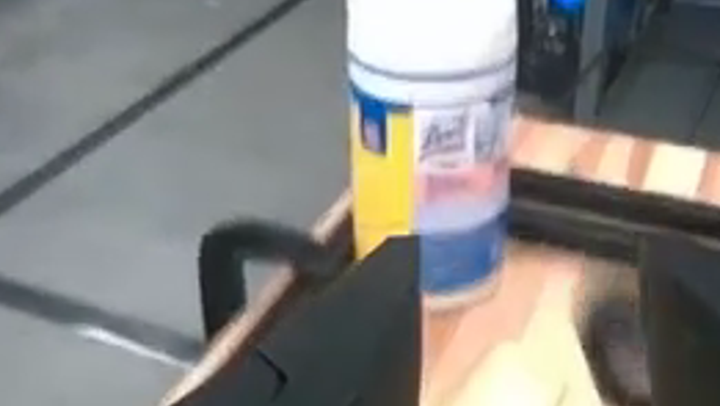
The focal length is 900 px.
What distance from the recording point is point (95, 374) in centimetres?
179.9

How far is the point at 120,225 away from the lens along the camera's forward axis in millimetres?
2212

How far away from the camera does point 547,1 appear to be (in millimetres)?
2444

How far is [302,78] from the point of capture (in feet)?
9.283

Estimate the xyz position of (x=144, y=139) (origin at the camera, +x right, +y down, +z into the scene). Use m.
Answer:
(-0.588, -0.183, 2.553)

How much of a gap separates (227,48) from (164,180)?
81.4 centimetres

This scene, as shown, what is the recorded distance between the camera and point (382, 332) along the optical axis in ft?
0.260

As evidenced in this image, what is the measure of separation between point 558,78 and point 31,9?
2040mm

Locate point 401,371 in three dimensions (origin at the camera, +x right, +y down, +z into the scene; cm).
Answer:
(0.4, 1.6, 8.9)

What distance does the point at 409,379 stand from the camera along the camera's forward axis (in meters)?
0.094

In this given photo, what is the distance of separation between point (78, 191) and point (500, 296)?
1.900 metres

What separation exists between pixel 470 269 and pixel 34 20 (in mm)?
3048

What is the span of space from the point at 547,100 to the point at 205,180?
0.975m

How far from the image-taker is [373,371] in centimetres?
7.4

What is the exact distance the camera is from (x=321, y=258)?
24.89 inches

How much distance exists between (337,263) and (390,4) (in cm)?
19.1

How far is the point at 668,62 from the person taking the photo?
2.512 metres

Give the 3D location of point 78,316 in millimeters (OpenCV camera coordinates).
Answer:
(-571, 226, 1950)
